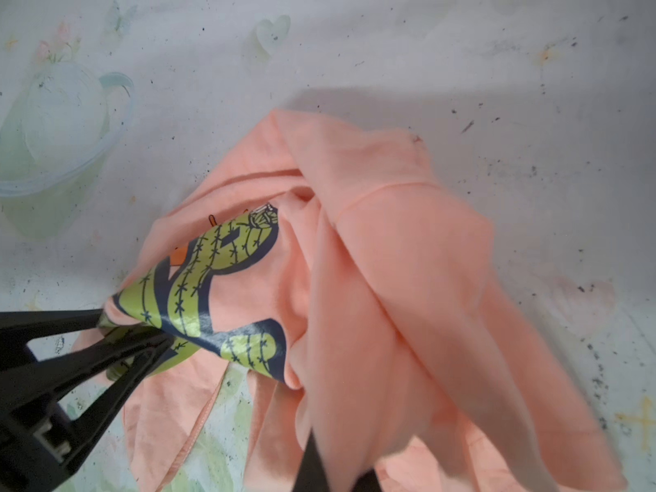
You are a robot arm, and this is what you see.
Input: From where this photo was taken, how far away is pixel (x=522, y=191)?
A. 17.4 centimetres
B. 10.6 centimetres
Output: A
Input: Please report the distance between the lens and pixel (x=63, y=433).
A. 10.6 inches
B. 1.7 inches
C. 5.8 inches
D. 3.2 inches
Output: C
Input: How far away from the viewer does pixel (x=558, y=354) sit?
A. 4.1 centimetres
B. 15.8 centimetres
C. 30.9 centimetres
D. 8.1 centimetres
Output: B
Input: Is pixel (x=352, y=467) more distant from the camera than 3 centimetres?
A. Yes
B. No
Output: A
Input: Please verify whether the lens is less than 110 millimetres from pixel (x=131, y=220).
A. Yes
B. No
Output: B
